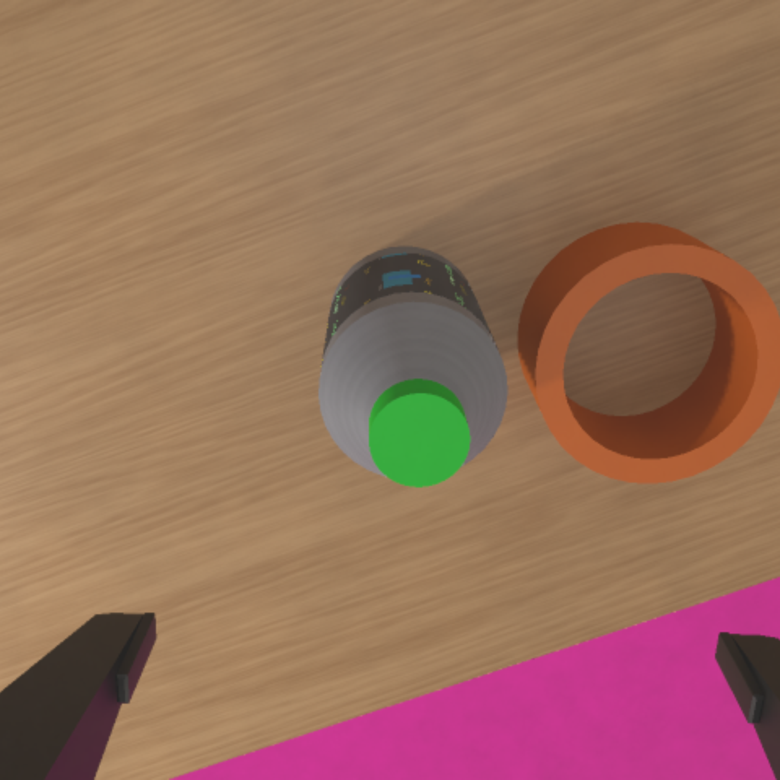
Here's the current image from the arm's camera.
[request] Which one are the fingertips closer to: the roll of tape @ [699, 408] or the bottle @ [410, 368]?
[reply] the bottle
[request] lateral/vertical alignment correction for pixel [368, 364]
[reply] left 0.018 m and up 0.006 m
[request] Please report the left/right offset of pixel [186, 533] from the gripper.
[reply] left 0.107 m
[request] How far are the pincers' tips from pixel [610, 462]?
[reply] 0.223 m
